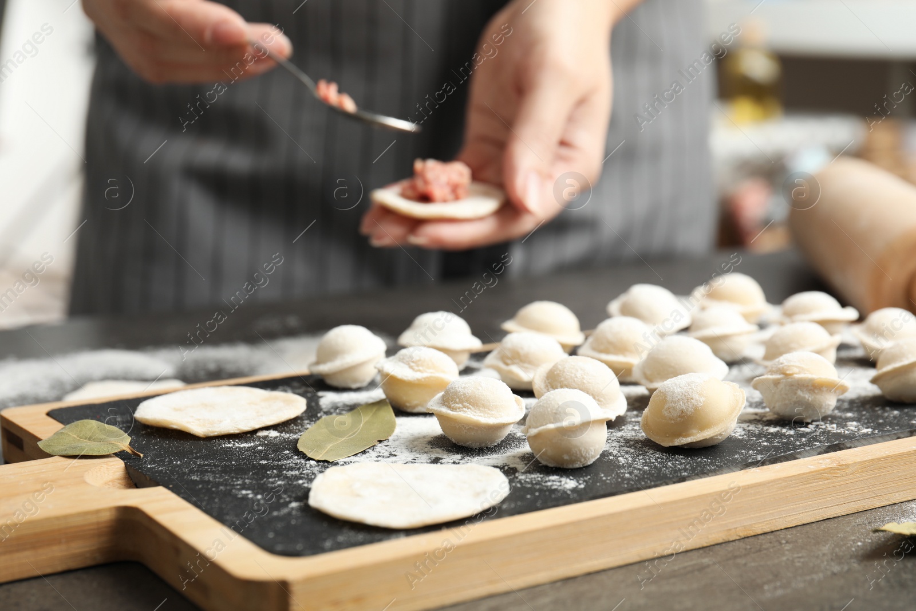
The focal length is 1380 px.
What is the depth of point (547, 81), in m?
0.730
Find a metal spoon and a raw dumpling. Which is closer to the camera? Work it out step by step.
Metal spoon: pixel (358, 113), depth ~ 72.0 cm
Raw dumpling: pixel (406, 492), depth ~ 46.2 cm
Depths: 46.2 < 72.0
Closer: raw dumpling
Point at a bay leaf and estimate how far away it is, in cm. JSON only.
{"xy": [87, 440], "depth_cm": 50.8}
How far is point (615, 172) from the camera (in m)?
0.882
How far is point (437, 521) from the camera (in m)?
0.444
